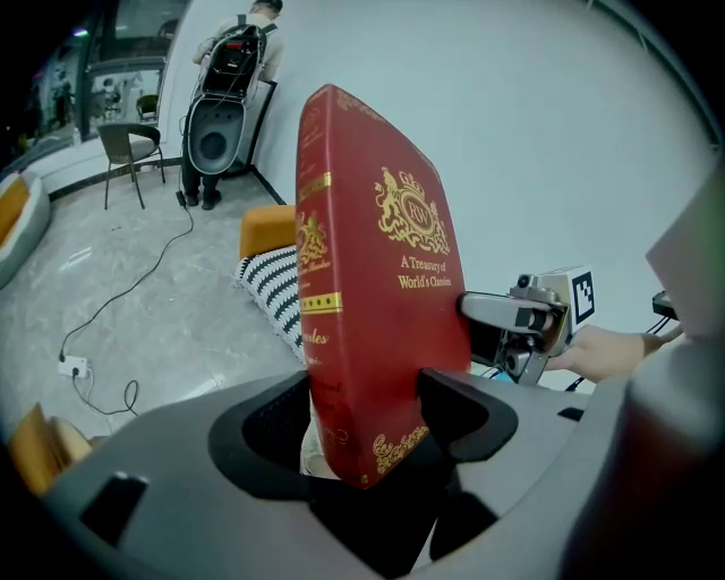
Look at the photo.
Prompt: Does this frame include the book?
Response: yep

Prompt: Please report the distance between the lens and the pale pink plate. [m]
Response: I can't spot any pale pink plate.

